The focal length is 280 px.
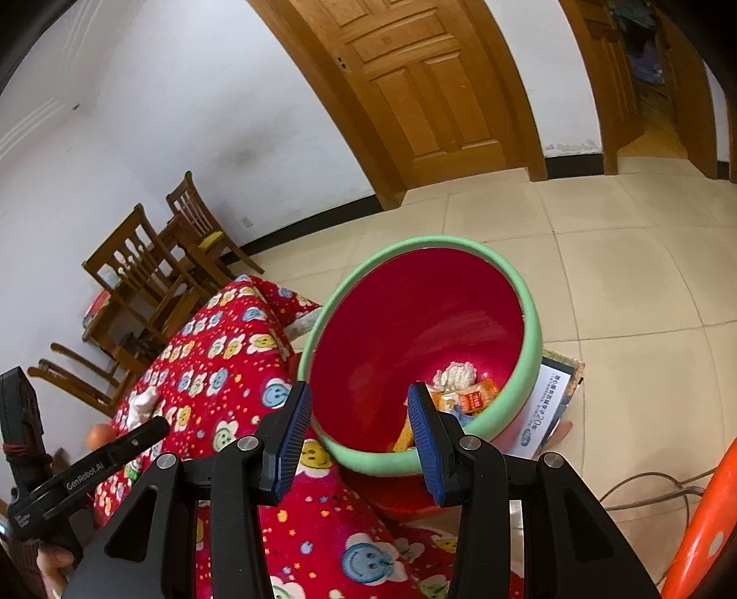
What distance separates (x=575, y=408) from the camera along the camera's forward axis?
20.70 inches

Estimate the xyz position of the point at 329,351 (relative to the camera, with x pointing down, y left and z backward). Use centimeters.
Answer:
(4.3, 3.9, -33.5)

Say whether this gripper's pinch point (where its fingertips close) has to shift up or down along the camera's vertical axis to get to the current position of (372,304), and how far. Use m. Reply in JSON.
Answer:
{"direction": "up", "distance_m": 0.050}

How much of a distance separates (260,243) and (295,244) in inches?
16.68

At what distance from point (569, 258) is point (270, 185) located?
1.78m

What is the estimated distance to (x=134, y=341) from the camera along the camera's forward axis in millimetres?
1395

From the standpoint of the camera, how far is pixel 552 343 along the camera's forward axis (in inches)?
26.27

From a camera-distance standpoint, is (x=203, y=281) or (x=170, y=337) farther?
(x=203, y=281)

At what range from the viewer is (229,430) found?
0.23m

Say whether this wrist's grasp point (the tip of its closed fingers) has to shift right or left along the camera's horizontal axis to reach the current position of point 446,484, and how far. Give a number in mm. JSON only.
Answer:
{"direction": "right", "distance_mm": 21}

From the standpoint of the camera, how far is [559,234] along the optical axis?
2.903 ft

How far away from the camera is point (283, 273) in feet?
5.84

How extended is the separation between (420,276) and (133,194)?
2991 millimetres

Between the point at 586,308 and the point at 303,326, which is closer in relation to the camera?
the point at 303,326

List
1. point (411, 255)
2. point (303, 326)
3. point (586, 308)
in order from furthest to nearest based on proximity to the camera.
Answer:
point (586, 308)
point (303, 326)
point (411, 255)

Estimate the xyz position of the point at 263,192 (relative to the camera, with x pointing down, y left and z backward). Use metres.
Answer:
(-0.862, 0.697, -1.788)

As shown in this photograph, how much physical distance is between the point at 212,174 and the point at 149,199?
104.6 centimetres

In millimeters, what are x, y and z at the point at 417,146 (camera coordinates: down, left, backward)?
(-985, -322, -1435)

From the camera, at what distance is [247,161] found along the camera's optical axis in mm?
1588

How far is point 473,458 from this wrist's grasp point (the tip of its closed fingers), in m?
0.07

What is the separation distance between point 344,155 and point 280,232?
2.822 ft

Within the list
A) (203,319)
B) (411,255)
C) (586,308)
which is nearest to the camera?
(411,255)

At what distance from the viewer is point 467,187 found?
4.603 feet

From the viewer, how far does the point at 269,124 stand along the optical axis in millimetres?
1340

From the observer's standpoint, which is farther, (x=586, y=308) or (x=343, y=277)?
(x=343, y=277)

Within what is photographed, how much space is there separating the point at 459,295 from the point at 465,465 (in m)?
0.28

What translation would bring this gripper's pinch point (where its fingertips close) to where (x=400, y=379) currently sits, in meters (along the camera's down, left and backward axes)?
(0.062, -0.058, -0.299)
